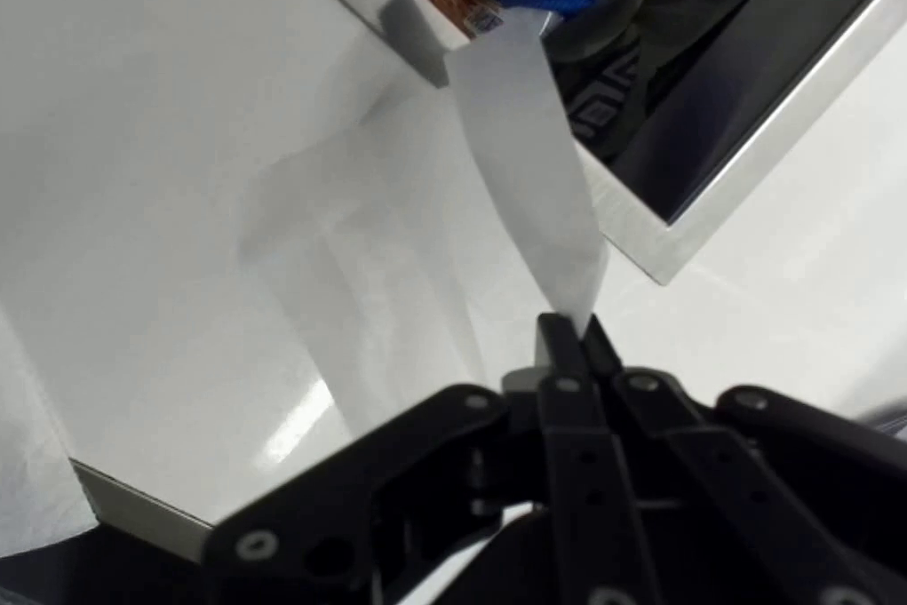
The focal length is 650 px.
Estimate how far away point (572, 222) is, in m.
0.17
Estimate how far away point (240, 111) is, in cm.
20.4
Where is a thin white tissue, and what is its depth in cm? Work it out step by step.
Position in the image: (528, 162)
Endpoints: (493, 31), (568, 315)
Span in pixels = sqrt((568 - 493)^2 + (315 - 31)^2) = 294 px
True span ≈ 8.0 cm
Distance = focal length * true span / span in pixels = 650 * 8.0 / 294 = 17.7 cm
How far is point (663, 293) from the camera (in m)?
0.26
